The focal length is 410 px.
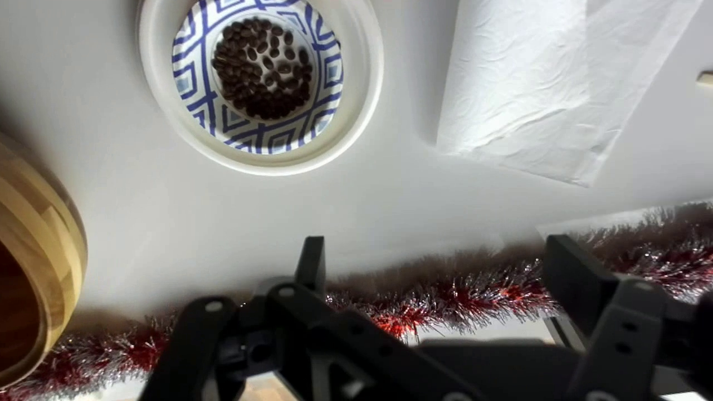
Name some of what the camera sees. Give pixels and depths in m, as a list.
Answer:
- bowl (330, 72): 0.385 m

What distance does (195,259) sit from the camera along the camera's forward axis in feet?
1.698

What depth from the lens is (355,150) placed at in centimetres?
43.8

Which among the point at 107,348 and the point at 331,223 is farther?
the point at 107,348

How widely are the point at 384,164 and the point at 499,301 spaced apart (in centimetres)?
22.9

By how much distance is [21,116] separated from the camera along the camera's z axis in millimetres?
422

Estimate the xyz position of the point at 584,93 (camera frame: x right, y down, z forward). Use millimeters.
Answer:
(222, -108, 403)

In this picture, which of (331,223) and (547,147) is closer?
(547,147)

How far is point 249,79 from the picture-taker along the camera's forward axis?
396 mm

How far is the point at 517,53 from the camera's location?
36.5 cm

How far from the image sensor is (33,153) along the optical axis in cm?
44.3

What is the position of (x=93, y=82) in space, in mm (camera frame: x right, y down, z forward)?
(-261, -119, 403)

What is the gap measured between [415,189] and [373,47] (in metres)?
0.162

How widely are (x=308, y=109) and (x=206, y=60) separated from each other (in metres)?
0.103

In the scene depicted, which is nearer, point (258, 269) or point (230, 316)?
point (230, 316)

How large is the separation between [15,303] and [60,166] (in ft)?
0.503

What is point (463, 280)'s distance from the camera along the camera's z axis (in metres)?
0.525

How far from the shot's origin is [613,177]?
1.485ft
